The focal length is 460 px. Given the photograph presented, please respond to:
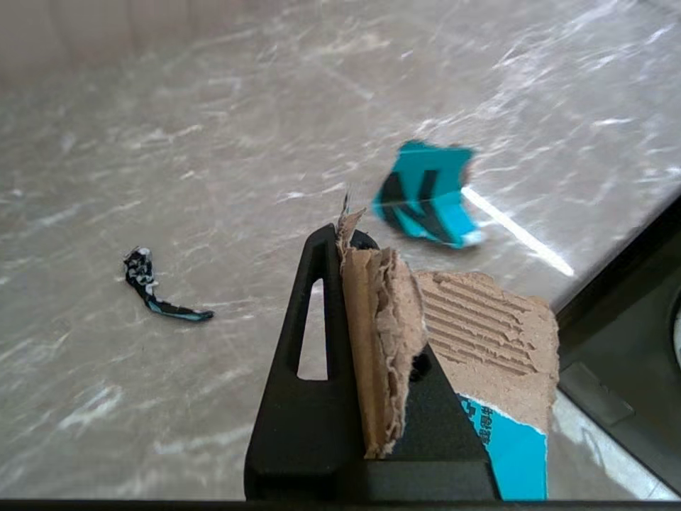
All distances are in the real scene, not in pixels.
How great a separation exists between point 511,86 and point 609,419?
98.3 centimetres

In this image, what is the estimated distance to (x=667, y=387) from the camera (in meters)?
1.022

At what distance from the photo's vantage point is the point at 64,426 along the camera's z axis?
0.273m

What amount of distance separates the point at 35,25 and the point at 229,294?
354 mm

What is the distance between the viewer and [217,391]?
0.300m

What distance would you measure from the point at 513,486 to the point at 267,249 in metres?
0.280

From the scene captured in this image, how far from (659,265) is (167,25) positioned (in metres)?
0.953

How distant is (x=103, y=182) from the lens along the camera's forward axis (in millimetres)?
399

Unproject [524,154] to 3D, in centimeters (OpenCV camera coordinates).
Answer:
(18.3, -10.2, 48.2)

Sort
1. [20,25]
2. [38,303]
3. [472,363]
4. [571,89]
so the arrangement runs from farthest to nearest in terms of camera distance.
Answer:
[571,89], [20,25], [38,303], [472,363]

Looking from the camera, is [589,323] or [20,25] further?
[589,323]

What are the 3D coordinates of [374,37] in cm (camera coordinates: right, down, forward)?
(4.0, -27.6, 59.2)

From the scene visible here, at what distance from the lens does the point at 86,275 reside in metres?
0.340

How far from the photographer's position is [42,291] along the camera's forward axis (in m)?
0.327

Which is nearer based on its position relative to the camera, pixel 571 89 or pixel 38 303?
pixel 38 303

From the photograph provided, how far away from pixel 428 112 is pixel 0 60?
44.3 cm

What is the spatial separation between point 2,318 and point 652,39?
31.90 inches

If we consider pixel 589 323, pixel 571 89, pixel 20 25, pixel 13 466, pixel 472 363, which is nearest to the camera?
pixel 472 363

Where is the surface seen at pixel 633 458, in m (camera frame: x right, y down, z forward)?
(0.718, 0.502, 1.189)

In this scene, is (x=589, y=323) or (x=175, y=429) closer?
(x=175, y=429)

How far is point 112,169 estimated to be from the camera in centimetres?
41.0

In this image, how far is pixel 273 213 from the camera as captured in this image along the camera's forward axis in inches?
15.75

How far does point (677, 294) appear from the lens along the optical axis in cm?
90.5
